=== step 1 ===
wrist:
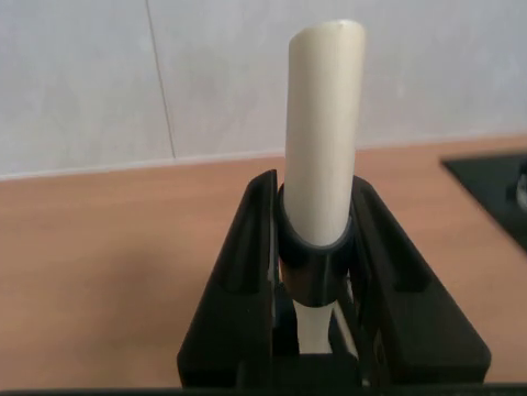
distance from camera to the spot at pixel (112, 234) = 50.3 centimetres.
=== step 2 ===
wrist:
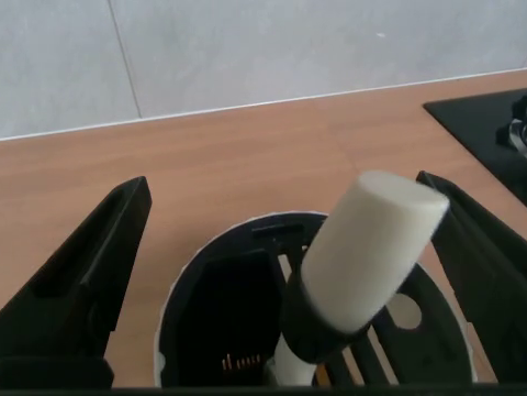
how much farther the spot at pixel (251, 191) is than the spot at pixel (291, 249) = 29.7 centimetres.
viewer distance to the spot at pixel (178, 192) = 47.7 centimetres.
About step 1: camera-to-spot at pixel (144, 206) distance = 54.9 centimetres.
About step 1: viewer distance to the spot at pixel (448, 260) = 49.5 centimetres.
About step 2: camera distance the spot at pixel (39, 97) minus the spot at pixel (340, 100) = -11.8 centimetres.
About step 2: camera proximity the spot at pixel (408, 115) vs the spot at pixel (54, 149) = The spot at pixel (54, 149).
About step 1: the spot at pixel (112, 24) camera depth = 51.2 centimetres.
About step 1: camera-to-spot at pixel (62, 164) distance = 63.5 centimetres.
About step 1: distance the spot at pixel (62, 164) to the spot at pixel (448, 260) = 64.3 centimetres.
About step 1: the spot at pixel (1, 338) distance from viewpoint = 38.5 centimetres.
